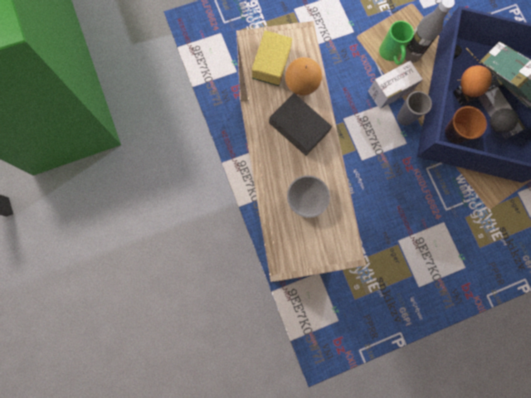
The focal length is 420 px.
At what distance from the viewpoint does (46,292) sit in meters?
1.849

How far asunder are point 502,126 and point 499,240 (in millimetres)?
305

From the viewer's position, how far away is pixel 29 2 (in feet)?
4.325

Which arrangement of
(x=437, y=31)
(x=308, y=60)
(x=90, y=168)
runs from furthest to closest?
(x=90, y=168), (x=437, y=31), (x=308, y=60)

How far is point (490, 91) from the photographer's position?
1.180 meters

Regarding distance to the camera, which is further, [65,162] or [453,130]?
[65,162]

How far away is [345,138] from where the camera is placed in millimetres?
1178

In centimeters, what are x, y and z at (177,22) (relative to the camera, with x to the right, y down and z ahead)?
(-25.7, -51.3, 122.9)

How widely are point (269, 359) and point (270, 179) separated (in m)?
1.257

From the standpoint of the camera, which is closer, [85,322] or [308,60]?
[308,60]

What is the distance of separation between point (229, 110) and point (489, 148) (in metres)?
0.736

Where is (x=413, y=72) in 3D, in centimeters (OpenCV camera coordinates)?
(40.2, -34.4, 114.7)

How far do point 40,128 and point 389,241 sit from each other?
4.320 ft

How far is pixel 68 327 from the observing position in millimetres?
1823

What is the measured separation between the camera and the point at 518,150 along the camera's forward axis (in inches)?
46.72

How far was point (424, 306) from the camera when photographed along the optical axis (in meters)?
1.095

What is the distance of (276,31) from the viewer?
87.0cm

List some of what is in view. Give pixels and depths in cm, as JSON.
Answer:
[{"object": "ball", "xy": [504, 120], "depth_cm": 110.7}, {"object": "box", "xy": [395, 84], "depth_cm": 113.7}]
